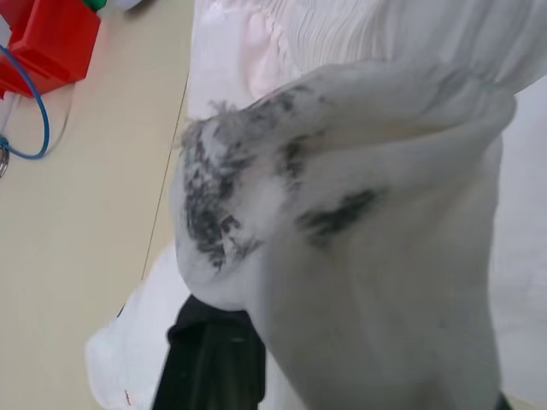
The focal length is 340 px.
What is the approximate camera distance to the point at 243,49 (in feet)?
0.843

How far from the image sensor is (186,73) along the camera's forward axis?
334 millimetres

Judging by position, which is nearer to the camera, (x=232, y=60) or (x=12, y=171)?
(x=232, y=60)

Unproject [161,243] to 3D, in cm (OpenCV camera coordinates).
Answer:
(-9.2, 2.9, 28.1)

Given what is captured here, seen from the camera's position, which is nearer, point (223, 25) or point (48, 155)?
point (223, 25)

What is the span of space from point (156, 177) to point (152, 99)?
0.098 m

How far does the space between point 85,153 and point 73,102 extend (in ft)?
0.329

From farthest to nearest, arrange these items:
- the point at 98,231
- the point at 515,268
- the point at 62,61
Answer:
the point at 62,61 > the point at 98,231 > the point at 515,268

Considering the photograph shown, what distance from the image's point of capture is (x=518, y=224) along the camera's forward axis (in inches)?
6.51

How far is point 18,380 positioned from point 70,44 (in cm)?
38.6

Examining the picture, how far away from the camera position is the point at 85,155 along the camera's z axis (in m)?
0.385

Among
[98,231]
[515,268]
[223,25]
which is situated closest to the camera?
[515,268]

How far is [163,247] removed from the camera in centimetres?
27.7

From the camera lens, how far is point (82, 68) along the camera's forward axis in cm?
43.5

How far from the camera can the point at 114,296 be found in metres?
0.292

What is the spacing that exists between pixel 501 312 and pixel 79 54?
514mm

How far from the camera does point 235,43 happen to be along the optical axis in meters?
0.253

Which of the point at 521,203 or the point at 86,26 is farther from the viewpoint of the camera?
the point at 86,26

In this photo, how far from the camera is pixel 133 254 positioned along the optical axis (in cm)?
29.6

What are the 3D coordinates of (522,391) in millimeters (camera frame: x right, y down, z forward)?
(111, 82, 149)

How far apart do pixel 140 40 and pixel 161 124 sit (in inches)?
5.65

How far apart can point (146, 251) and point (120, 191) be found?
0.255 feet

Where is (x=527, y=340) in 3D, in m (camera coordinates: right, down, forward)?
(0.116, 0.060, 0.153)
